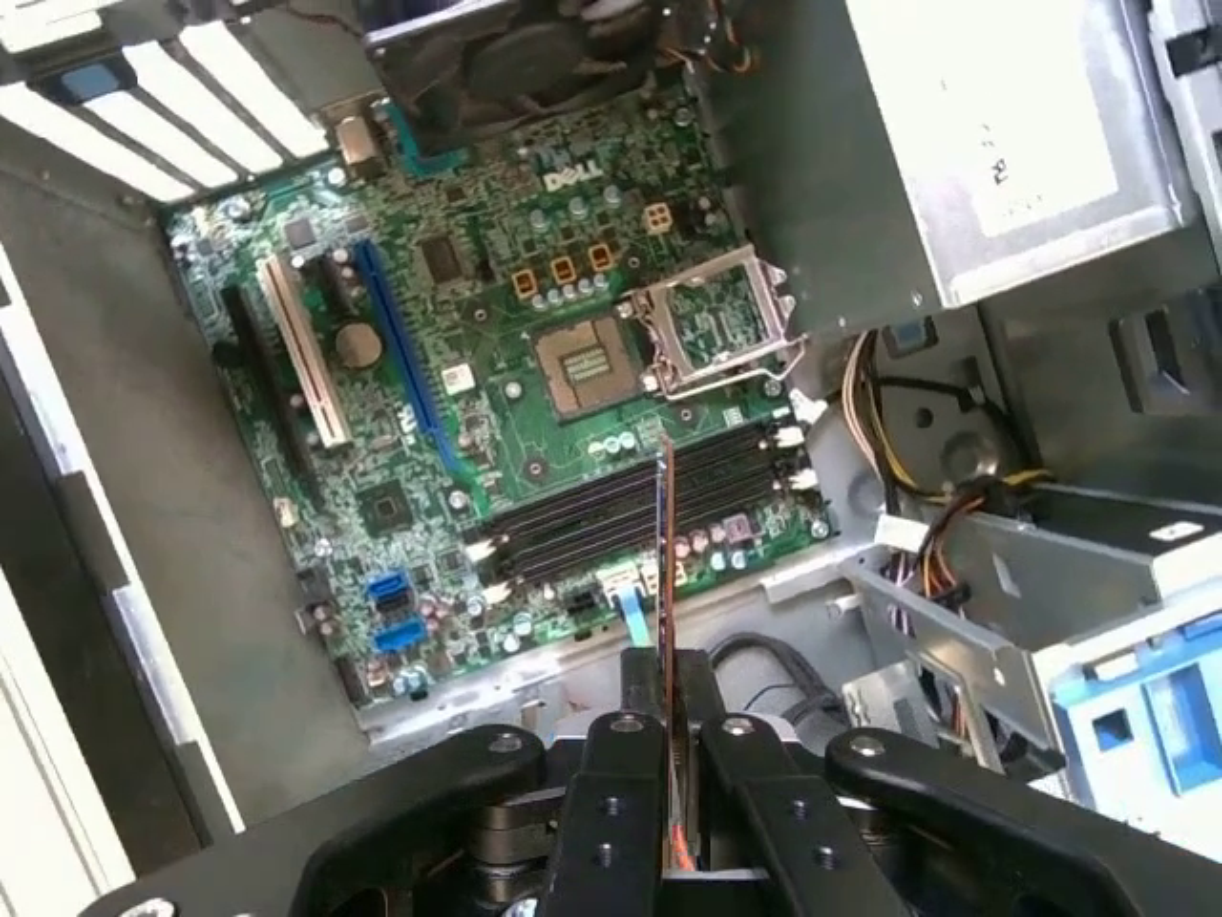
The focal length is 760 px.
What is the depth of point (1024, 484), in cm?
34.1
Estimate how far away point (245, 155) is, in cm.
31.3
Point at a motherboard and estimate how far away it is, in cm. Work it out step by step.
Position in the image: (464, 352)
Edges: (255, 464), (781, 279)
Apparent size = √((781 − 255)² + (464 − 279)²) = 558 px
Real size ≈ 25.2 cm
Depth = focal length × real size ÷ apparent size = 760 × 25.2 ÷ 558 = 34.3 cm
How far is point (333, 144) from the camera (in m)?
0.332
